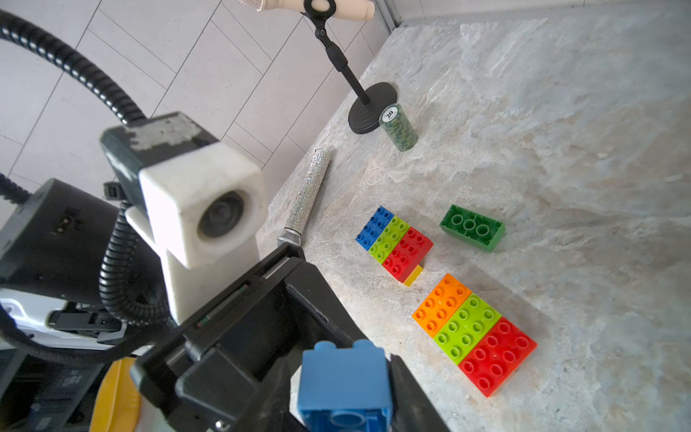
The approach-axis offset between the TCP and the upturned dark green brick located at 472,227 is 8.4 inches.
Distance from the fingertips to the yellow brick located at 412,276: 10.4 inches.
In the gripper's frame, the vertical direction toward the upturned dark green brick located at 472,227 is down.
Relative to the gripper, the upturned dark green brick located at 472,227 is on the right.
